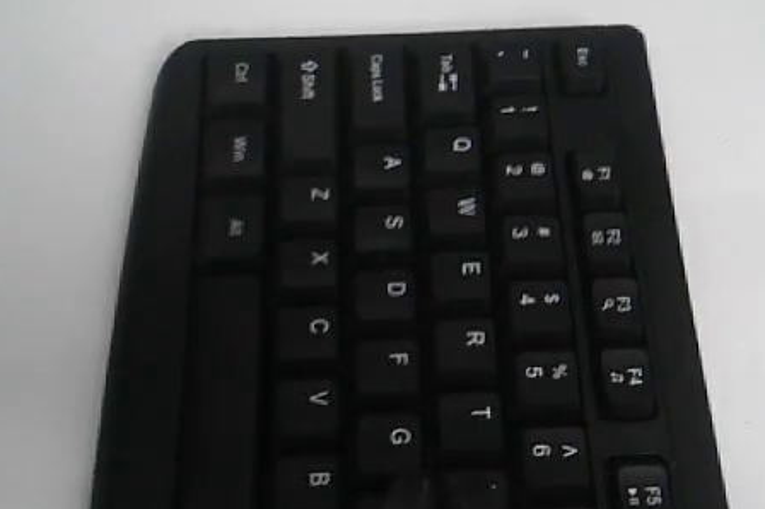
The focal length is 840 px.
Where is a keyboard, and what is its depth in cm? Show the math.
Location: (402, 258)
Edge pixels: (107, 394), (699, 363)
Span in the image = sqrt((699 - 107)^2 + (394 - 363)^2) = 593 px
True span: about 14.3 cm
Depth = focal length * true span / span in the image = 840 * 14.3 / 593 = 20.3 cm
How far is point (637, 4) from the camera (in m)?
0.270
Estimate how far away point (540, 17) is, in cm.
26.6
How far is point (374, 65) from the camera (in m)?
0.232
